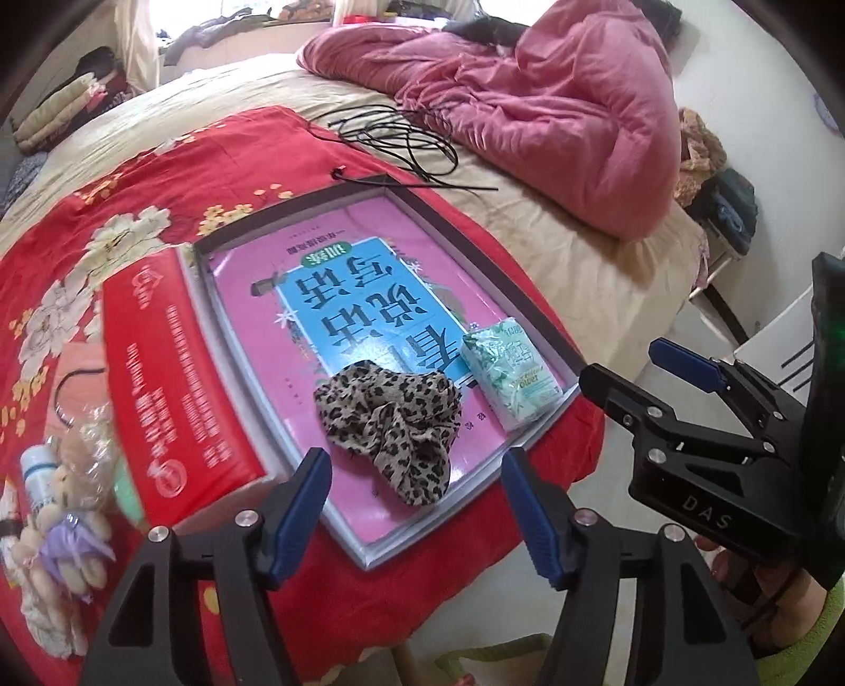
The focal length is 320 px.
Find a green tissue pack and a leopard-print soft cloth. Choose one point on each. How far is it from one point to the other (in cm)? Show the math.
Green tissue pack: pixel (510, 378), depth: about 22.6 cm
Leopard-print soft cloth: pixel (391, 422), depth: about 19.3 cm
Difference across the image: about 8.6 cm
Depth difference = 22.6 - 19.3 = 3.3 cm
Distance = sqrt(difference across the image^2 + depth difference^2) = sqrt(8.6^2 + 3.3^2) = 9.2 cm
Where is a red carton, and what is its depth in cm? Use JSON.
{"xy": [175, 380], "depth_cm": 12.9}
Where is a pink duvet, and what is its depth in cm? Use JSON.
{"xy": [555, 116], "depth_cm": 34.3}
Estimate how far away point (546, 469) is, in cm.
23.6
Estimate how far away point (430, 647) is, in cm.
50.6
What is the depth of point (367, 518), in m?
0.19
